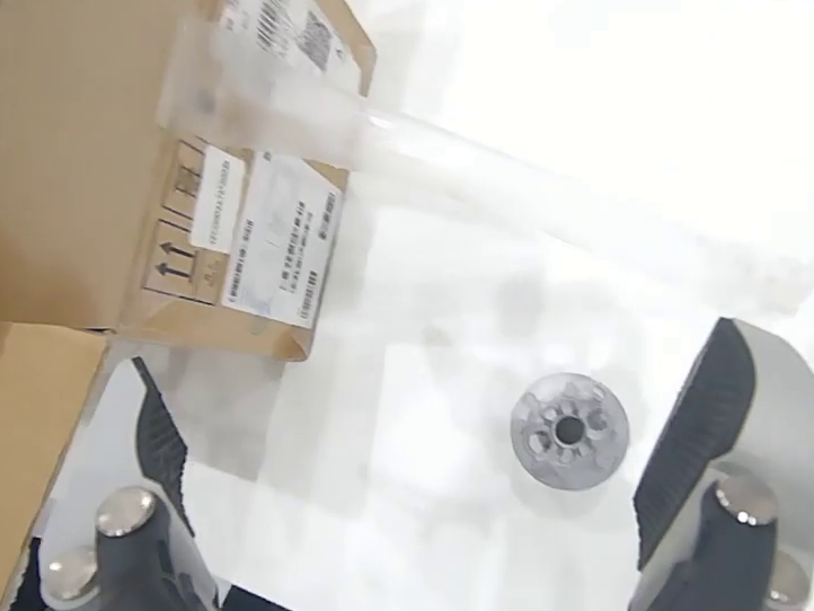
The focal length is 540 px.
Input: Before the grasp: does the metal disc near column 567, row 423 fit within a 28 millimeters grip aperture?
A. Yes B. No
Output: B. No
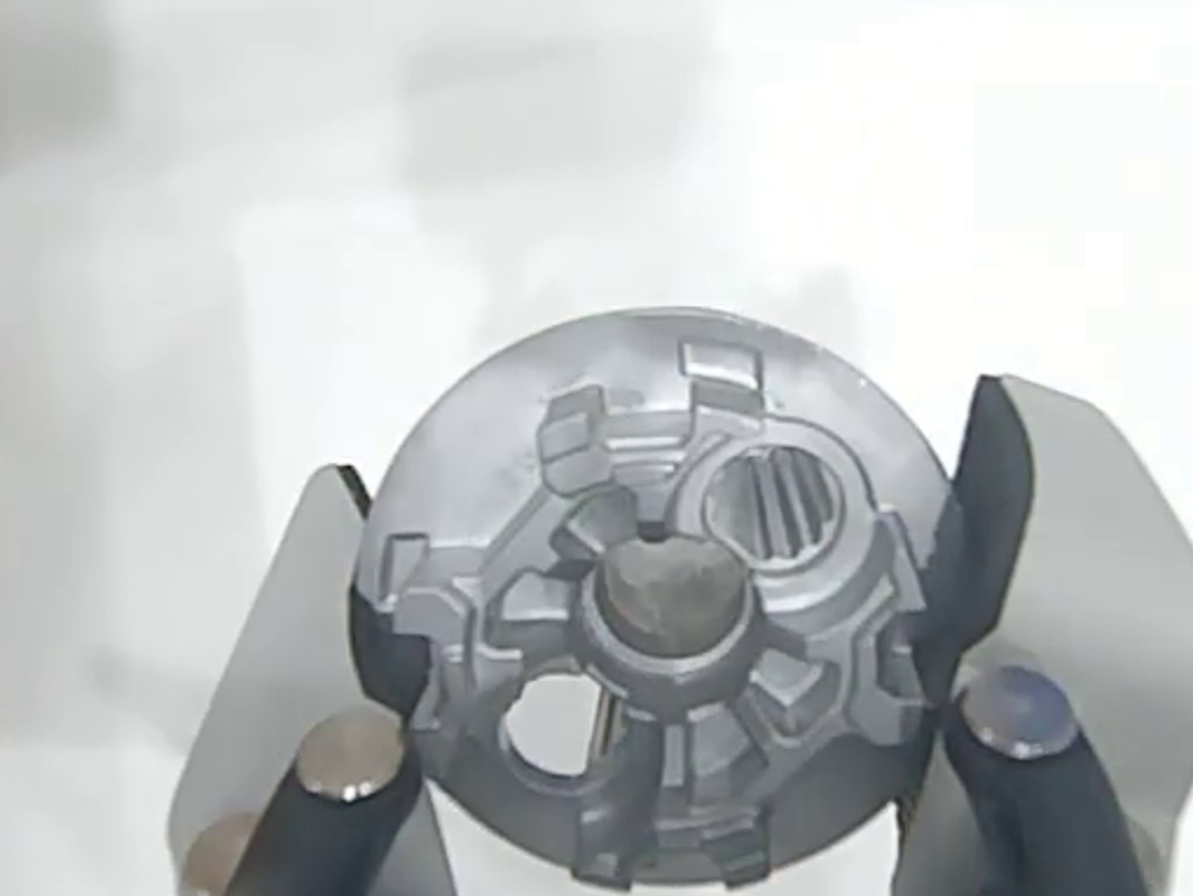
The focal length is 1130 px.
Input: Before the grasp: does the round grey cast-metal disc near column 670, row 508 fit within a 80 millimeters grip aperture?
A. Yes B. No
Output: A. Yes
